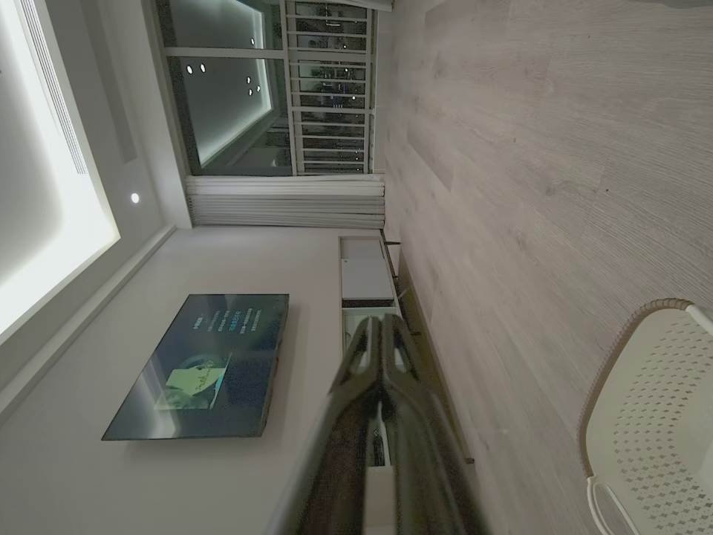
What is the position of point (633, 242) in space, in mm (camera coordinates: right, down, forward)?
(473, -42, 601)

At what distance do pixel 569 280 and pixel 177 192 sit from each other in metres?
4.10

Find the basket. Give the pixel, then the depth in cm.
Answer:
(647,387), 45.9 cm

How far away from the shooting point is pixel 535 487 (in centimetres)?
96.0

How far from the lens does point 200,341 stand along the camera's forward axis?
2209 mm

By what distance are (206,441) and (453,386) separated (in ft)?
3.79

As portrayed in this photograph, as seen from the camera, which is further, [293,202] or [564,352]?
[293,202]

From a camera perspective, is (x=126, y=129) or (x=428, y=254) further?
(x=126, y=129)

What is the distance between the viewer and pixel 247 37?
390.3 centimetres

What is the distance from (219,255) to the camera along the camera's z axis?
3.47 m

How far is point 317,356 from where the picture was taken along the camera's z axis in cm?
219.5

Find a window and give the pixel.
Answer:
(239, 89)

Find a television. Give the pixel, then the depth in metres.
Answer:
(209, 365), 2.034 metres

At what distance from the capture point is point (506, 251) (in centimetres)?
109.8

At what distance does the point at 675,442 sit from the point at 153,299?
3036 mm

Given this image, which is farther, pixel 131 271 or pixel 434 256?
pixel 131 271

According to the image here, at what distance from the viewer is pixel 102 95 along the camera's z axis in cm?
347.2

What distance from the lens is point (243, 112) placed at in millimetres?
4238

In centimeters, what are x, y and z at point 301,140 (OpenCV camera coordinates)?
(-61.2, -141.1, 416.6)

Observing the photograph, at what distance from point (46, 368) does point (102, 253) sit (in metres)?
1.25
